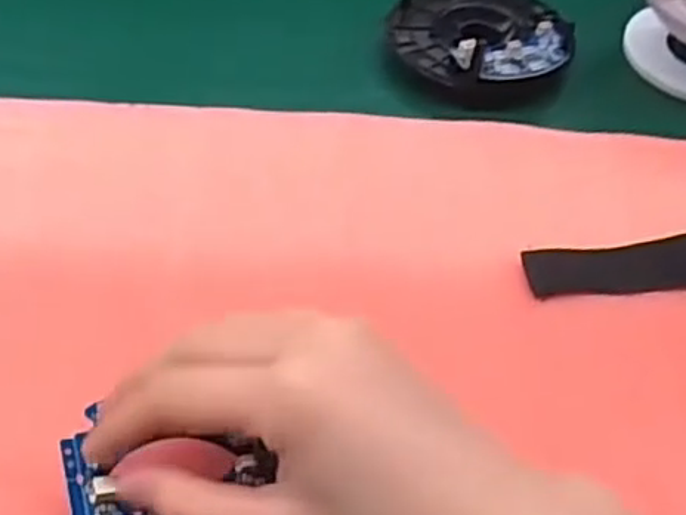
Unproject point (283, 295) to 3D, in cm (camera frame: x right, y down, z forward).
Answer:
(-2.7, 1.7, 39.4)

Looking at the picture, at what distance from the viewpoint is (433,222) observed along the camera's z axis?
16.43 inches

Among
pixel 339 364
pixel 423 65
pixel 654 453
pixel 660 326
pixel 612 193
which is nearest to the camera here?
pixel 339 364

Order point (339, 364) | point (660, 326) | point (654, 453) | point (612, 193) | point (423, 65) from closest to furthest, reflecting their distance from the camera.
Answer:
point (339, 364) < point (654, 453) < point (660, 326) < point (612, 193) < point (423, 65)

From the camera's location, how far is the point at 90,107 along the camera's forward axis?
453 mm

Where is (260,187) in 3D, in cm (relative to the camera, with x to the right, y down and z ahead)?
(-3.9, -3.3, 43.0)

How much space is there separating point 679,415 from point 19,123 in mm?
335

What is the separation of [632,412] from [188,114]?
0.25 m

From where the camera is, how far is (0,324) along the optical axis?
0.38 m

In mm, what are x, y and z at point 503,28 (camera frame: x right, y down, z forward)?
(92, -132, 534)

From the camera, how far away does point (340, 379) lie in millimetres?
250

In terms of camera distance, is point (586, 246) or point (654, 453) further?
point (586, 246)

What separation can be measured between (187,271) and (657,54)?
1.043 feet

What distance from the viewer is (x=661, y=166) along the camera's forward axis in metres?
0.46

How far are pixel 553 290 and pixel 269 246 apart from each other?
0.421ft

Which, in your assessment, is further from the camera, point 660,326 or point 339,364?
point 660,326

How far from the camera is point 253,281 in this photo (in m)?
0.40

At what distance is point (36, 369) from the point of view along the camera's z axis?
36.3cm

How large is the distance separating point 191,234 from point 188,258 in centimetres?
1.4

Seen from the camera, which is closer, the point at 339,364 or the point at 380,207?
the point at 339,364

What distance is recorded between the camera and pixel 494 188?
0.43 m

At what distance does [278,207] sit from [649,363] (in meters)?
0.18

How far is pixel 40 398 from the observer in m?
0.35
